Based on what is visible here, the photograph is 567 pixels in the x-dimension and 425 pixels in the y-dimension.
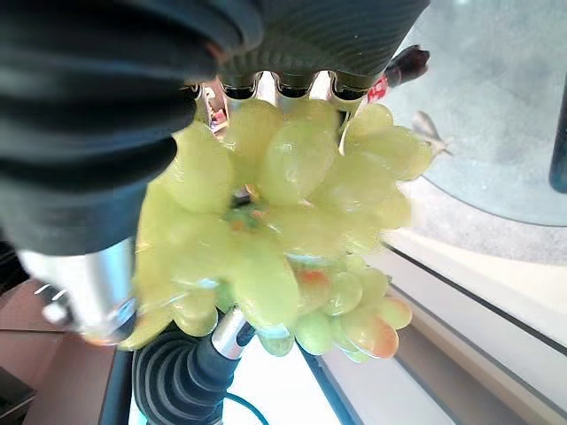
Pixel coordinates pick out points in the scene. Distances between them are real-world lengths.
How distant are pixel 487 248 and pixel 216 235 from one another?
1492 millimetres

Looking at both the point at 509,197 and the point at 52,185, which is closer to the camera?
the point at 52,185

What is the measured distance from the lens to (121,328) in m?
0.089

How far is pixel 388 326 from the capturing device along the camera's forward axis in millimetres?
143

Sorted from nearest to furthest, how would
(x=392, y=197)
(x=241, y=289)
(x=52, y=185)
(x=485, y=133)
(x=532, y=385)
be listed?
(x=52, y=185) → (x=241, y=289) → (x=392, y=197) → (x=485, y=133) → (x=532, y=385)

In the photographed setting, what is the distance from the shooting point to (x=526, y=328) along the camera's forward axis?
1.255 meters

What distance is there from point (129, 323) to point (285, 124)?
3.51 inches

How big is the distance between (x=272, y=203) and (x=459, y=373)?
148.6 centimetres

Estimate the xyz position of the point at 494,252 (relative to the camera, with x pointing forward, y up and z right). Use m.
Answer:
(1.207, -0.119, 0.963)

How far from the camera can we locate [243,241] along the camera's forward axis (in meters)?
0.102

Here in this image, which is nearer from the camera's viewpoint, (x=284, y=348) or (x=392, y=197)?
(x=392, y=197)

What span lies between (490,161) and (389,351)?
0.959m

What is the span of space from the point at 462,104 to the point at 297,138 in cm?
92.4

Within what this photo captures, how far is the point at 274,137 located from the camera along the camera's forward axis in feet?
0.350

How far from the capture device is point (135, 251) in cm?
7.7

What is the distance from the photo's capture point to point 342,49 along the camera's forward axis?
0.083m

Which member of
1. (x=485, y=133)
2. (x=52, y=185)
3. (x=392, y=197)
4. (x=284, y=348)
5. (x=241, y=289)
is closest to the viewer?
(x=52, y=185)

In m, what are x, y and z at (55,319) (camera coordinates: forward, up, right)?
(0.106, -0.035, -0.081)

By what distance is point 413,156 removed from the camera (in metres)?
0.123

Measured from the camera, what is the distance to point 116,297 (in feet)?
0.257

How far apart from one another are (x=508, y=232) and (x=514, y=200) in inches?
12.43

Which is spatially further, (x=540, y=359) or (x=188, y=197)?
(x=540, y=359)

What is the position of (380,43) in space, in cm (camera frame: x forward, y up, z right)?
(8.2, 5.3, 3.2)
